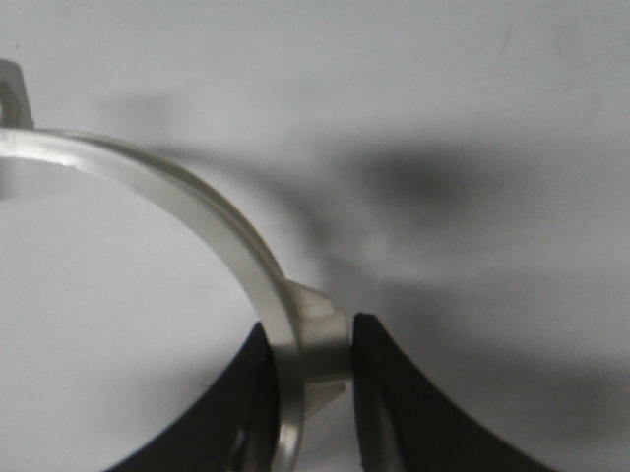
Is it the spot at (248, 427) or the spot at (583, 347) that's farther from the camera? That would be the spot at (583, 347).
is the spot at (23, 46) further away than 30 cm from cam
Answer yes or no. No
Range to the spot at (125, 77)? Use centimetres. It's roughly 15.1 cm from the lens.
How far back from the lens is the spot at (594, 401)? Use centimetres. About 15.0 cm from the camera.
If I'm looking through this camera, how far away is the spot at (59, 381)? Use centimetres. Looks like 15.4 cm.
